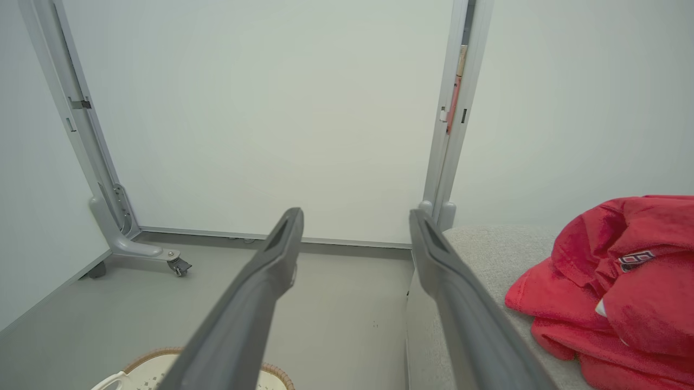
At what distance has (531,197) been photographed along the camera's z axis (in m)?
0.733

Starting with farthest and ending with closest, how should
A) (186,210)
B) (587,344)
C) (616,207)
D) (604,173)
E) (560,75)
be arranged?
1. (186,210)
2. (604,173)
3. (560,75)
4. (616,207)
5. (587,344)

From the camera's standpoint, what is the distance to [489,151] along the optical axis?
69.2cm

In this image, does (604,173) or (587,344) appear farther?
(604,173)

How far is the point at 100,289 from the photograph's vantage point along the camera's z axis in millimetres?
746

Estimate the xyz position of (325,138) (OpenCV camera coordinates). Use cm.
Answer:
(-5.6, -15.0, 71.6)

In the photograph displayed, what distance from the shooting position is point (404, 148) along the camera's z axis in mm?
710

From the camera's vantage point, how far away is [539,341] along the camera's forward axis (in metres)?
0.248

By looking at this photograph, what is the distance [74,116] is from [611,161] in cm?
141.6

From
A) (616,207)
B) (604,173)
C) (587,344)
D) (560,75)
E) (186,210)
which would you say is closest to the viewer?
(587,344)

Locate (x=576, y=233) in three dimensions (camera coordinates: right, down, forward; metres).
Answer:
(0.237, 0.040, 0.267)

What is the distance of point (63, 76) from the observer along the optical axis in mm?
639

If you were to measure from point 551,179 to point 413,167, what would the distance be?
14.58 inches

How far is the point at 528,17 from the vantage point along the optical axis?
0.561m

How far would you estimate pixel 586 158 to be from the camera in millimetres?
673

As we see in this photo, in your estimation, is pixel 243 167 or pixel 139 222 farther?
pixel 139 222

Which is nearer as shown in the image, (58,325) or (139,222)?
(58,325)

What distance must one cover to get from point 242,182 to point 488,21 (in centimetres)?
74.6

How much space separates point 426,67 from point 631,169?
2.015 feet

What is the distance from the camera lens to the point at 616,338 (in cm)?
20.4

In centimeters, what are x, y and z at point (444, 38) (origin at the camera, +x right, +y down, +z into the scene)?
(22.4, -35.6, 59.8)

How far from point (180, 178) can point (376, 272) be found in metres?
0.664

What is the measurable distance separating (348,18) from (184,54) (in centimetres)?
41.6
